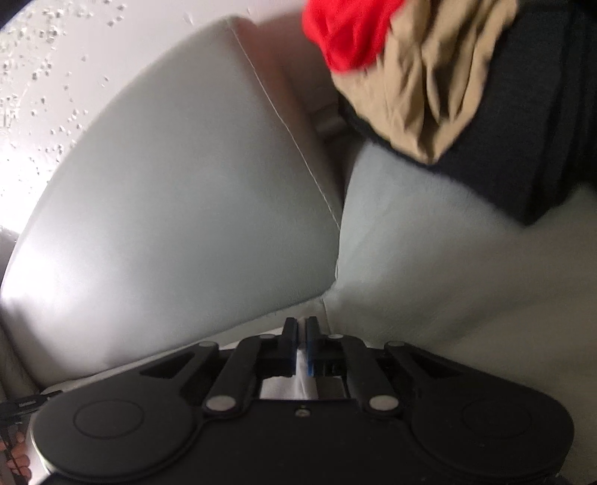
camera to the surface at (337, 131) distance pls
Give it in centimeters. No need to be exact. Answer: 23
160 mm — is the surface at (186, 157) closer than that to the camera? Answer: no
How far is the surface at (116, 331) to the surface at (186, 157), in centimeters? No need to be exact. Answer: 24
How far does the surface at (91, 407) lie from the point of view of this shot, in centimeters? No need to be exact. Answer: 4
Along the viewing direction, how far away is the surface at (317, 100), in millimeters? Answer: 227
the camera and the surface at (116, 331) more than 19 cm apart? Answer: yes
